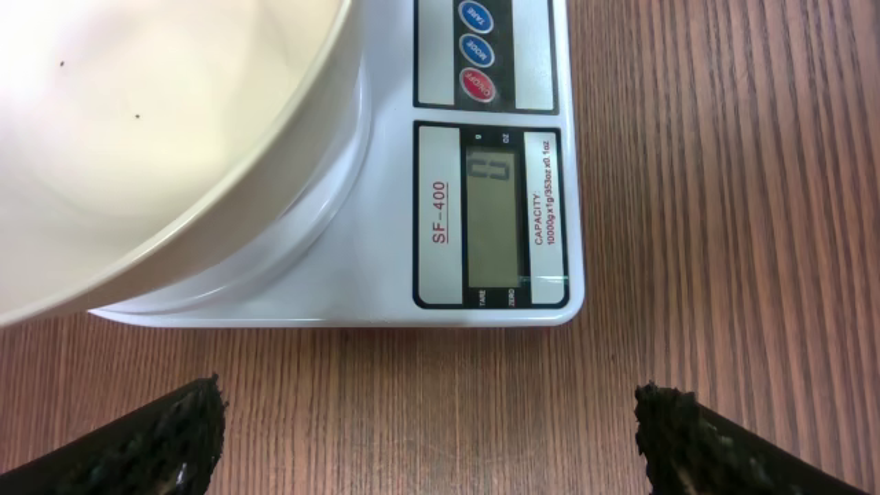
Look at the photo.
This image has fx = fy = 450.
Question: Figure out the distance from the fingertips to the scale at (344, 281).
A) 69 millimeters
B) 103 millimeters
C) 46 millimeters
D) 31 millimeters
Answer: A) 69 millimeters

